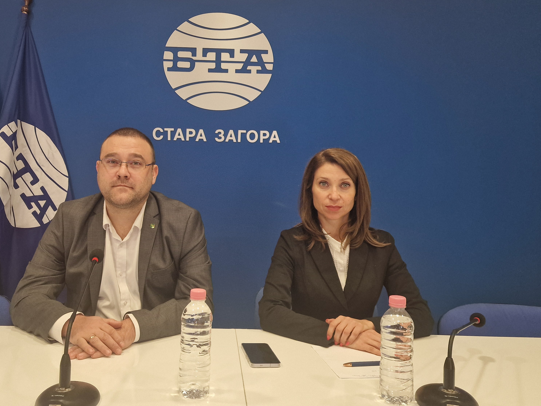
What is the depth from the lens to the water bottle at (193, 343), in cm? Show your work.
Edges: (197, 288), (193, 399)
Physical span across the view ≈ 22.6 cm
Apparent span = √((197 - 193)² + (399 - 288)²) = 111 px
Focal length ≈ 480 px
Depth = focal length × physical span / apparent span = 480 × 22.6 / 111 = 97.7 cm
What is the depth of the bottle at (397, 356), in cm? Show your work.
Edges: (397, 295), (396, 405)
Physical span across the view ≈ 22.2 cm
Apparent span = √((397 - 396)² + (405 - 295)²) = 110 px
Depth = focal length × physical span / apparent span = 480 × 22.2 / 110 = 96.9 cm
